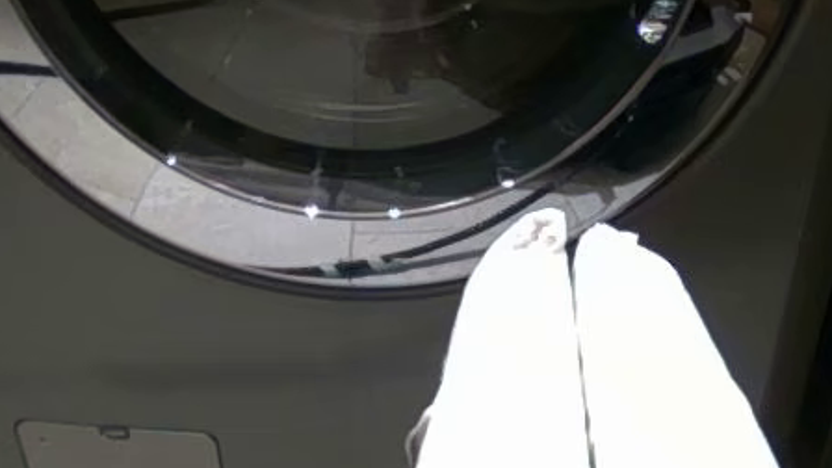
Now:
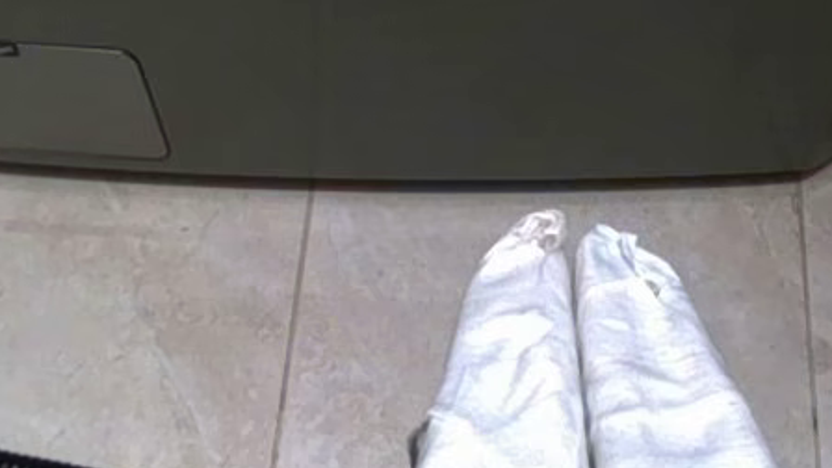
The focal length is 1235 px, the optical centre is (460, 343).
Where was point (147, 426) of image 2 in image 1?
out of view
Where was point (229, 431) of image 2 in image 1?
out of view
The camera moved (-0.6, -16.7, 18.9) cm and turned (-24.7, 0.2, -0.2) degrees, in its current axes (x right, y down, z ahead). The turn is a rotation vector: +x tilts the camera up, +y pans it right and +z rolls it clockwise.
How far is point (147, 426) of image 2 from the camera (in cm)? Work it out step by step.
Match in image 1: out of view, so can't triangulate
Estimated depth: about 76.8 cm
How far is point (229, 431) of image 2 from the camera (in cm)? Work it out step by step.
Match in image 1: out of view, so can't triangulate
Estimated depth: about 76.7 cm
